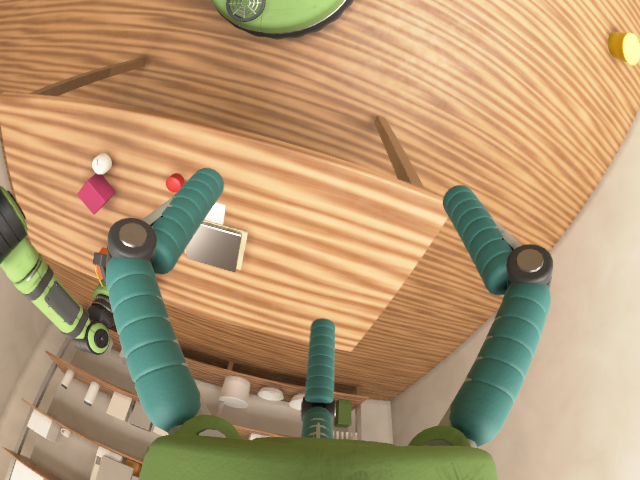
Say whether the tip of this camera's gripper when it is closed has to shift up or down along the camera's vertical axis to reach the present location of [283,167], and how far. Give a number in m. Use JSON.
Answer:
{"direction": "up", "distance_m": 0.139}

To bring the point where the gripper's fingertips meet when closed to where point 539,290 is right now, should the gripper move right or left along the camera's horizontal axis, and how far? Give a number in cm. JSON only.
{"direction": "right", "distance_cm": 5.1}

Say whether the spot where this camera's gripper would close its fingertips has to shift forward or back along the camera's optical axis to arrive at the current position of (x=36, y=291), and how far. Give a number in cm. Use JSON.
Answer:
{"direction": "forward", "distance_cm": 16.5}

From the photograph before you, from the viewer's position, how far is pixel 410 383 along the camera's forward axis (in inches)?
108.67

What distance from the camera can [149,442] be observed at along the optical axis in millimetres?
1865

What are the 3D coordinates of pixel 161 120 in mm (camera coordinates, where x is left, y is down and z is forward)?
(308, -232, 486)

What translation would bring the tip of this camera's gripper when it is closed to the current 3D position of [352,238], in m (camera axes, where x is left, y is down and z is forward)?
(-0.066, -0.005, 0.512)

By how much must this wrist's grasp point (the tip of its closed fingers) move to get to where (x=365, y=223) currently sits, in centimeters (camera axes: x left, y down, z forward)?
(-9.1, -3.7, 48.6)

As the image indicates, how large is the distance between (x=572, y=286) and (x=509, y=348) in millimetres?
2012

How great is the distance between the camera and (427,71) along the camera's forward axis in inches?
41.56

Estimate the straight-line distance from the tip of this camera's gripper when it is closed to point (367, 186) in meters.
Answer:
0.454

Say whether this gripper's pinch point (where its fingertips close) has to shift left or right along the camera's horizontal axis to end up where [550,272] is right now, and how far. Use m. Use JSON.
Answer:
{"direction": "right", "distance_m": 0.055}

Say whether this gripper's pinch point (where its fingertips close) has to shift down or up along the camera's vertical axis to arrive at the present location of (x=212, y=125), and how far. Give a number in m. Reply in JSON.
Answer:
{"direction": "up", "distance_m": 0.221}

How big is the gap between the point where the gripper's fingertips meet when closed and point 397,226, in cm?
51.3

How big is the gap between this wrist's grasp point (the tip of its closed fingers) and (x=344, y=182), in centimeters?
44.7

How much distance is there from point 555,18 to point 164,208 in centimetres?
167.1

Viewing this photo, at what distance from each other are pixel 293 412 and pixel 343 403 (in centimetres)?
51.8

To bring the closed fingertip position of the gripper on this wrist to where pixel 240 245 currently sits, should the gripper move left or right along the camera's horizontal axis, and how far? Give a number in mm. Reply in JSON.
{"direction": "left", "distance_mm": 185}

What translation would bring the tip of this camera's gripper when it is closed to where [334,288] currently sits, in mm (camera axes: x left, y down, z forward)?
(-32, 121, 613)

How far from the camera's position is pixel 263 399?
2.593 meters
